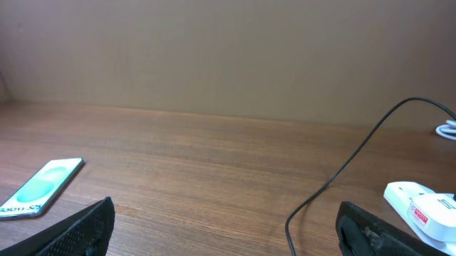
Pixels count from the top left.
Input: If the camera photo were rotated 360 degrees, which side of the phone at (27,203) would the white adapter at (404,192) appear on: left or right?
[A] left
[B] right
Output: [B]
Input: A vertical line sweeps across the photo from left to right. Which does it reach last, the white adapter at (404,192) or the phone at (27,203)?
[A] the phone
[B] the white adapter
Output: [B]
